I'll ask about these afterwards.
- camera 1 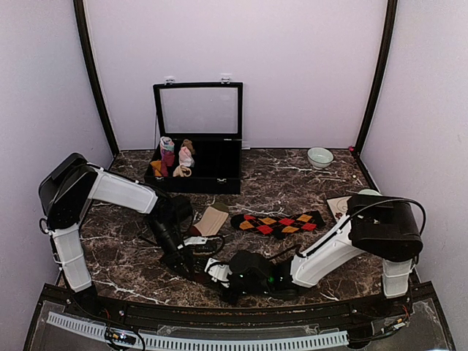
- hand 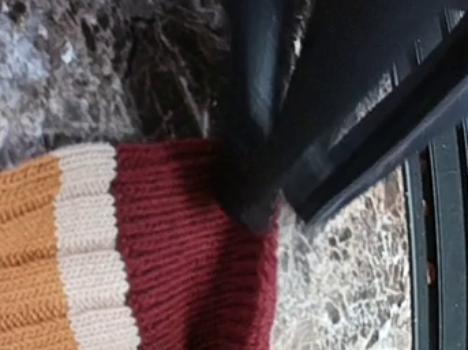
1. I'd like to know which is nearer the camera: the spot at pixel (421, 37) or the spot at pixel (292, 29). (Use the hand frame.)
the spot at pixel (421, 37)
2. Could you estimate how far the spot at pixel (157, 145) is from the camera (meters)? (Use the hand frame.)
0.095 m
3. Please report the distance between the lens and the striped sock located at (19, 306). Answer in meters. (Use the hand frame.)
0.076 m
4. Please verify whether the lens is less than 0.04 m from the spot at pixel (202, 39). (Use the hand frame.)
nope
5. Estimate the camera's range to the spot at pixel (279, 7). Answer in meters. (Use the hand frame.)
0.088 m
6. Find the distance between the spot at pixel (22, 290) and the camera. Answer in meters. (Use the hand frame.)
0.076 m
